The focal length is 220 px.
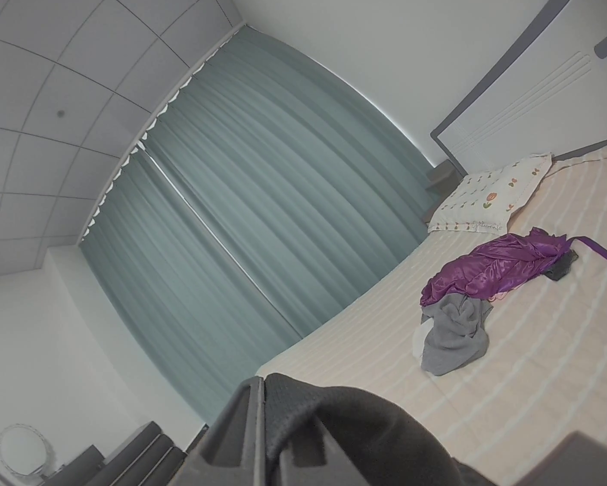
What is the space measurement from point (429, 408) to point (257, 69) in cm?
246.7

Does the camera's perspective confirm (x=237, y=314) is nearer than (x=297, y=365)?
No

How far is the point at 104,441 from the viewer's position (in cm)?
104.2

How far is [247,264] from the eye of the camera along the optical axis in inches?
71.70

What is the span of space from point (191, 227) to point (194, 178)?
44.6 centimetres

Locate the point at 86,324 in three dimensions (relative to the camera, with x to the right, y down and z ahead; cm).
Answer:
(-228.6, 83.5, 157.5)

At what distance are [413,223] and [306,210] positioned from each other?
2.746 ft

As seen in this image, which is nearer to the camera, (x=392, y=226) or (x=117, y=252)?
(x=392, y=226)

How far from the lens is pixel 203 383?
75.39 inches

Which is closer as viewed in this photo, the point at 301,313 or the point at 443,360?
the point at 443,360

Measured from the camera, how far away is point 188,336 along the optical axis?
1.904 m

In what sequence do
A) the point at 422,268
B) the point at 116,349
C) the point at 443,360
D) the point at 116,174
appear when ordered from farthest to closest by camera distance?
the point at 116,174
the point at 116,349
the point at 422,268
the point at 443,360

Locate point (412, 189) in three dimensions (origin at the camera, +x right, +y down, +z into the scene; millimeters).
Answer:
(852, -421, 1686)

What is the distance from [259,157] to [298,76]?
81.4 centimetres

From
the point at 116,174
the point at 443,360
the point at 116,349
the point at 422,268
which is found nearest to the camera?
the point at 443,360

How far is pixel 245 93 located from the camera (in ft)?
5.825

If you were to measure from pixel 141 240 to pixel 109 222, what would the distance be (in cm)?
61.0

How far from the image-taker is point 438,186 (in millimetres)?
1598

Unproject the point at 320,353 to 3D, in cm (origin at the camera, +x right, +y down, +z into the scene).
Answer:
(10.1, 55.1, 105.7)

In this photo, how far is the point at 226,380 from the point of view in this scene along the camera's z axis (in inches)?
74.20

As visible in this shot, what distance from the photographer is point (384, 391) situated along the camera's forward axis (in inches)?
20.99

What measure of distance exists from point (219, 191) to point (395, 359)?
1758 mm

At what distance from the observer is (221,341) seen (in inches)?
73.64
